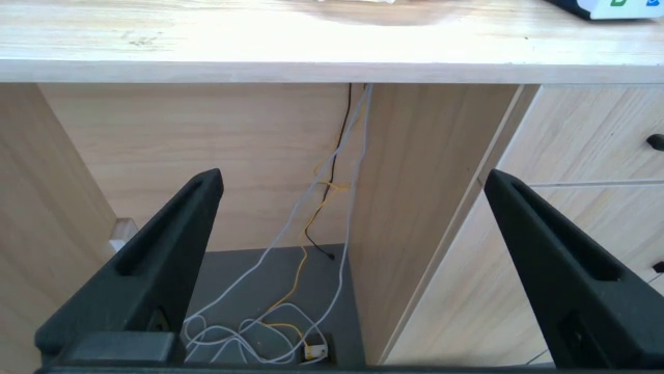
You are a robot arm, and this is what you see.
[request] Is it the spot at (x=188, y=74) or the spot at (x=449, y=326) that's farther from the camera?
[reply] The spot at (x=449, y=326) is further.
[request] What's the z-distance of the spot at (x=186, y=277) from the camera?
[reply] About 100 mm.
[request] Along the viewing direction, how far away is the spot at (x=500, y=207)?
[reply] Close to 125 mm.
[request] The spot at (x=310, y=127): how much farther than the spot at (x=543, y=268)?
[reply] About 763 mm.
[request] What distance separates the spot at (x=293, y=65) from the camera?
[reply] The camera is 266 mm from the spot at (x=293, y=65).
